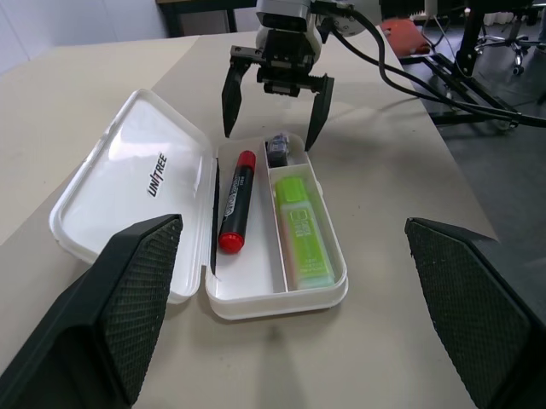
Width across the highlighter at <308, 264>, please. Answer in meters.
Approximately 0.026 metres.
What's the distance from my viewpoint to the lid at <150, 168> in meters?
It's roughly 0.240 metres from the lens.
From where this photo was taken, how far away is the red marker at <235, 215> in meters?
The depth is 0.244 metres.
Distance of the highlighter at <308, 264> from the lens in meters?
About 0.210 metres from the camera.
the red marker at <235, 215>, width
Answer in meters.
I'd estimate 0.017 metres.
